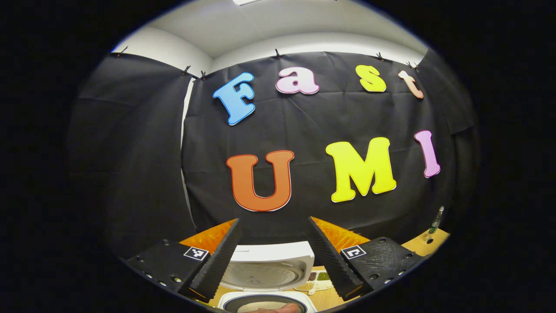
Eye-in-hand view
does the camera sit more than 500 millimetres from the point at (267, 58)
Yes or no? yes
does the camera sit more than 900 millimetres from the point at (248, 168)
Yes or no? no
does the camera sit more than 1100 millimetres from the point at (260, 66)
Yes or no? no
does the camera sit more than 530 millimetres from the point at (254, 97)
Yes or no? yes
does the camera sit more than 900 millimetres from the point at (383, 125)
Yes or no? no
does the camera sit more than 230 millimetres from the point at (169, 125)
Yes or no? yes
